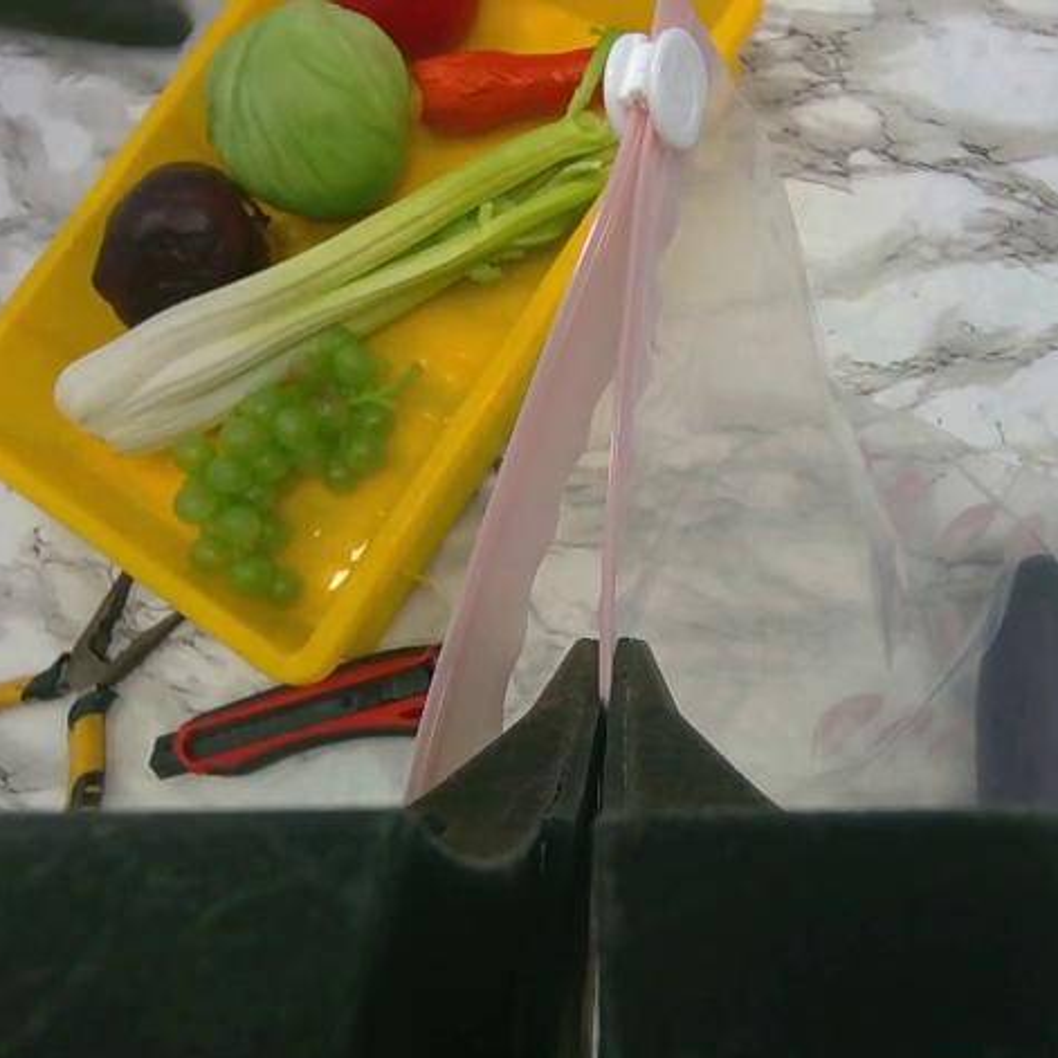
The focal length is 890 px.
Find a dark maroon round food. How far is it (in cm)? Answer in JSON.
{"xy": [183, 236], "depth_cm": 40.4}
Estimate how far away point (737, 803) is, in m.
0.080
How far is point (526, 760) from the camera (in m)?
0.093
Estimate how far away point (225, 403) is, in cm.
42.4
